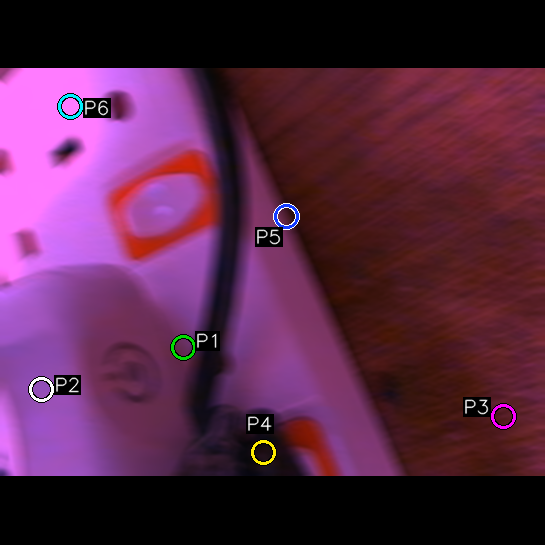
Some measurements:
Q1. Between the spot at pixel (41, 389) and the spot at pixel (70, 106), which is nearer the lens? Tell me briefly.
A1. The spot at pixel (41, 389) is nearer.

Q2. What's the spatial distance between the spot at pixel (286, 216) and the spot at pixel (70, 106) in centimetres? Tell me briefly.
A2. Just about 5.4 centimeters.

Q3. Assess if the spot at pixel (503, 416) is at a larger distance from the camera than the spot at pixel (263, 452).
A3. Yes

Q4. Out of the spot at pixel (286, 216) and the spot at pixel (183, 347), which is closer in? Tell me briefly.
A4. The spot at pixel (183, 347) sits closer.

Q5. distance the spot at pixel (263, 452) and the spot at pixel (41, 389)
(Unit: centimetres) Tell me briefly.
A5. My estimate is 3.4 centimeters.

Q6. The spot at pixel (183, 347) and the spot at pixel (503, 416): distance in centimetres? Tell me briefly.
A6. About 6.0 centimeters.

